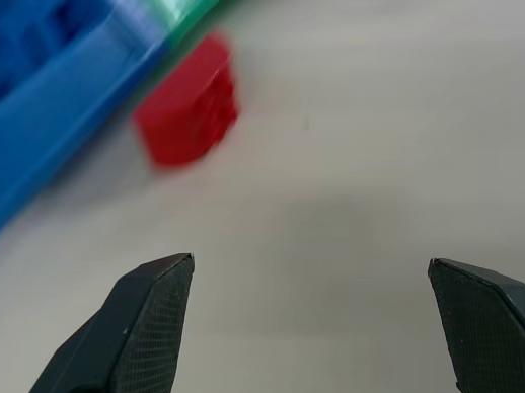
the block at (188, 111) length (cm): 5.7
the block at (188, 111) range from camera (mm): 174
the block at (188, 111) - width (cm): 3.6
